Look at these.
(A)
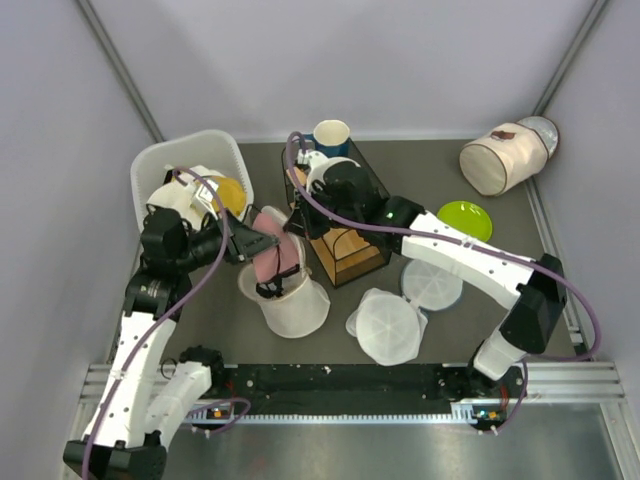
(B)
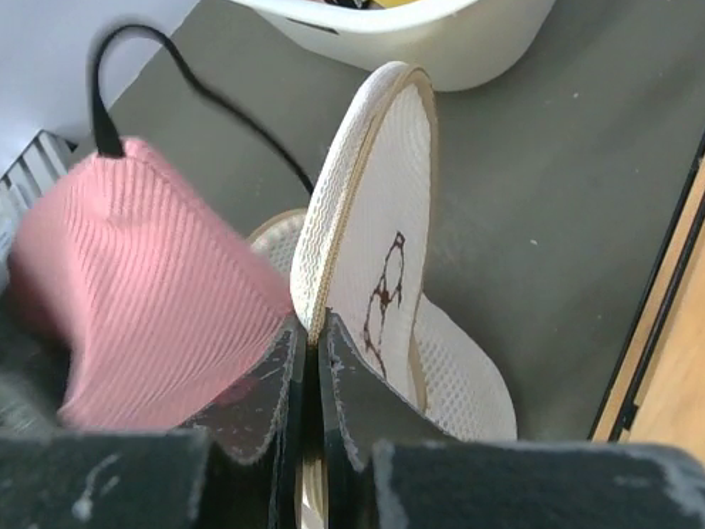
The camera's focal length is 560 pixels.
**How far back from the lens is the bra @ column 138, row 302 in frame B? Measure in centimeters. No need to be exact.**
13

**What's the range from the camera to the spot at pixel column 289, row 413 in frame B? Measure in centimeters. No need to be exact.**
9

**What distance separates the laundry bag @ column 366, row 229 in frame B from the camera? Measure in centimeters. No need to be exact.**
15

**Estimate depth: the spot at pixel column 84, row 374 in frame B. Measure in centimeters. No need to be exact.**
13

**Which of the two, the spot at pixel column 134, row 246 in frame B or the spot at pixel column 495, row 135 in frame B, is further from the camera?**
spot at pixel column 495, row 135 in frame B

